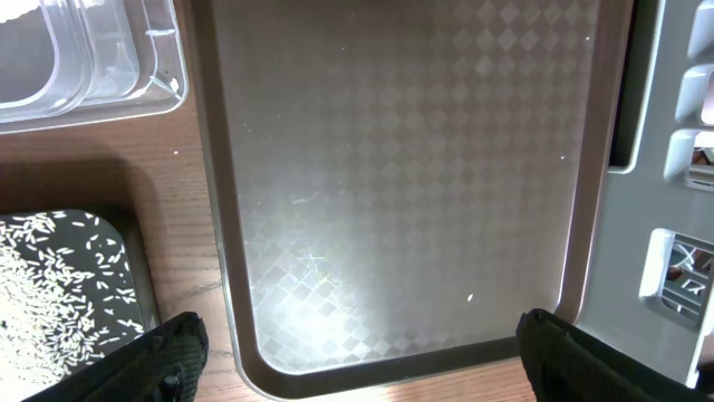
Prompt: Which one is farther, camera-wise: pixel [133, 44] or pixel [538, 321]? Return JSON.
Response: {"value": "pixel [133, 44]"}

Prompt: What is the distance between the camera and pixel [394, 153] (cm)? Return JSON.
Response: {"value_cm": 26.2}

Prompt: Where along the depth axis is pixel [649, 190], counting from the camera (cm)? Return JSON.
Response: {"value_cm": 26.2}

